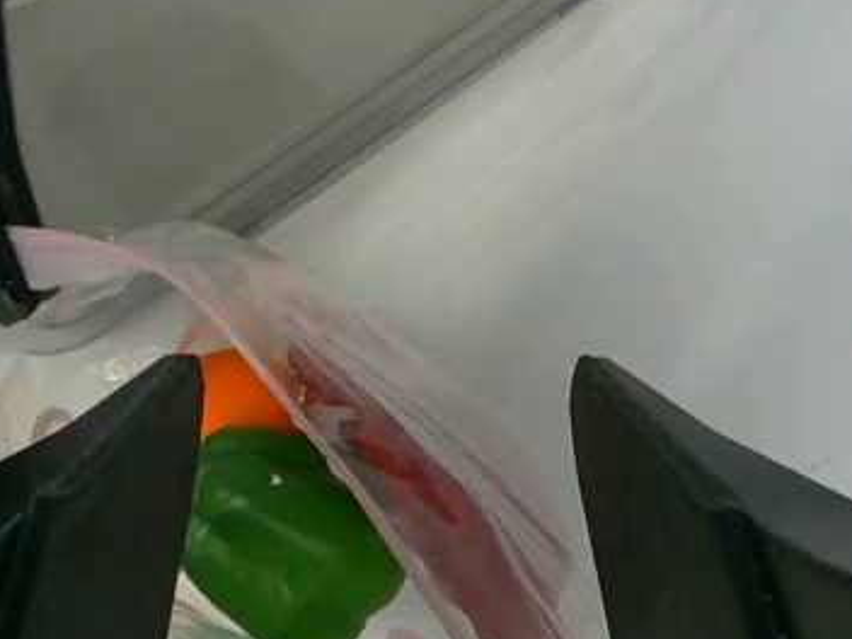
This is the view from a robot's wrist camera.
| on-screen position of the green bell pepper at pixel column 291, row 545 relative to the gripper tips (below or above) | below |
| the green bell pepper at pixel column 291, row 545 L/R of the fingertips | left |
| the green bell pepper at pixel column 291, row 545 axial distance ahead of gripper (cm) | 5.8 |
